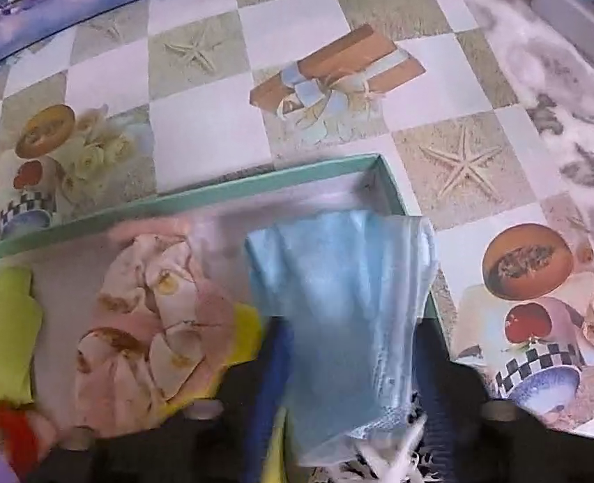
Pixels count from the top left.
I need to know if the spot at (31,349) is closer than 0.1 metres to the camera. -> no
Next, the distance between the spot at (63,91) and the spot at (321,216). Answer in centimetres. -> About 22.3 centimetres, straight-line.
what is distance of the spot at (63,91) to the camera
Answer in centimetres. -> Depth: 26.2 centimetres.
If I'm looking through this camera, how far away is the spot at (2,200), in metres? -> The depth is 0.241 metres.
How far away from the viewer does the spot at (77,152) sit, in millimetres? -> I'd estimate 244 millimetres.
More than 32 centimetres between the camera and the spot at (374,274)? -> no
